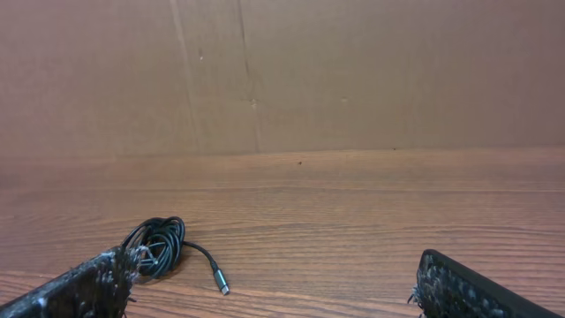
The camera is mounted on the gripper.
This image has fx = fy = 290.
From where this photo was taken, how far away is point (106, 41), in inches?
Approximately 24.3 inches
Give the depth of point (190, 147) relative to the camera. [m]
Approximately 0.688 meters
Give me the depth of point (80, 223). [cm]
Approximately 47.2 centimeters
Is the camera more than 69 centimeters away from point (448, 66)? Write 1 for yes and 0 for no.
0
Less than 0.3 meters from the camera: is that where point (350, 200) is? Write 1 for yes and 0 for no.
0
